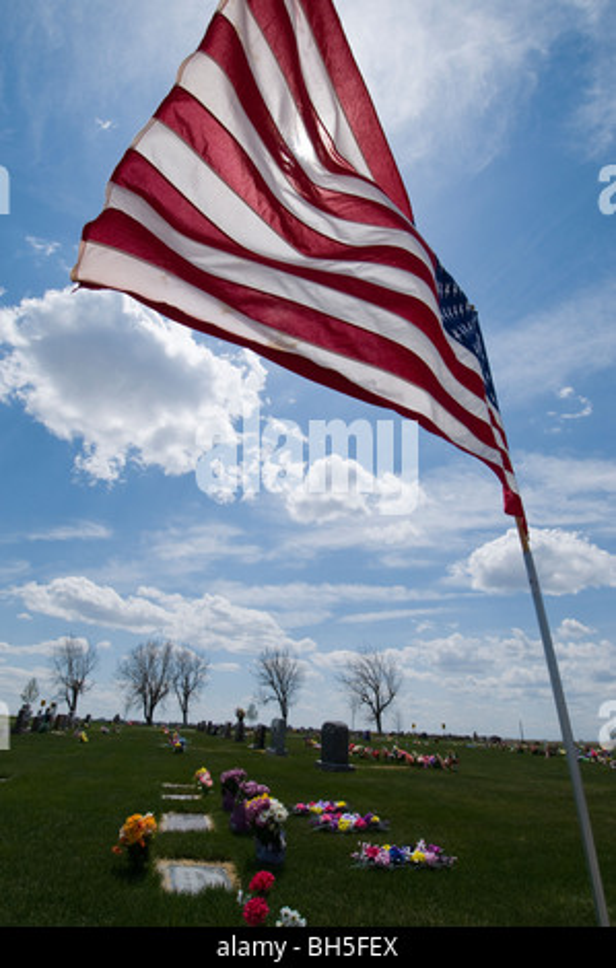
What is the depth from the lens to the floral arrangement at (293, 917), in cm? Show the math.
Edge pixels: (275, 920), (306, 921)
Actual size across the view ≈ 24.1 cm
Size in pixels = √((306 - 275)² + (921 - 920)²) = 31 px
Focal length ≈ 600 px
Distance = focal length · actual size / size in pixels = 600 · 24.1 / 31 = 466.5 cm
